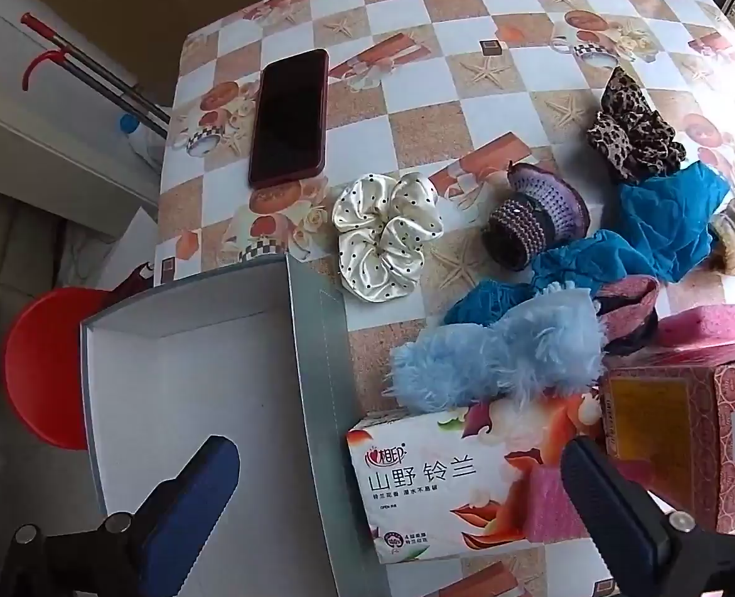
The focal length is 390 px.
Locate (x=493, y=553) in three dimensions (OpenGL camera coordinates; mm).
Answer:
(91, -190, -231)

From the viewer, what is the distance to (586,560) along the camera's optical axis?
208mm

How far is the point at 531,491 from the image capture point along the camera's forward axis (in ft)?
0.56

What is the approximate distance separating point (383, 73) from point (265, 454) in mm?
365

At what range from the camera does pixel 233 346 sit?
1.037 ft

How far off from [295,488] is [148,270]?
56.8cm

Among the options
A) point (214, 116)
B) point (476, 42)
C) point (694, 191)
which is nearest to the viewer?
point (694, 191)

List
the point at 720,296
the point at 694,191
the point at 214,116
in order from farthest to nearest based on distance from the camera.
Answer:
the point at 214,116 → the point at 720,296 → the point at 694,191

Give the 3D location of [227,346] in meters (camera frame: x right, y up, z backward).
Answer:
(-0.122, -0.039, -0.318)

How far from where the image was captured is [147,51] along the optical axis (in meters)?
0.69

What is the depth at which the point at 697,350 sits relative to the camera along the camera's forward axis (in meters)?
0.16

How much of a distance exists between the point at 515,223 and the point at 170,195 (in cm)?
34.8

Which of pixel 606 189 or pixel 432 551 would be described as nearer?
pixel 432 551

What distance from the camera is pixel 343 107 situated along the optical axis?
33.8cm

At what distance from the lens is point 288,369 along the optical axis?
300 mm

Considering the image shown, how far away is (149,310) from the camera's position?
0.27m

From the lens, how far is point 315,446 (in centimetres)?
18.9

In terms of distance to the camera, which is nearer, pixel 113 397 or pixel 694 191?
pixel 694 191

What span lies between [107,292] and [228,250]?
51.8cm

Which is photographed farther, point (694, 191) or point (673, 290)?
point (673, 290)

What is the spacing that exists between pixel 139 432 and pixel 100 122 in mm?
991

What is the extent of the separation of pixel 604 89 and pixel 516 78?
88 mm

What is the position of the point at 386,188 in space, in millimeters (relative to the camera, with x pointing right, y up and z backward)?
(13, 79, -271)
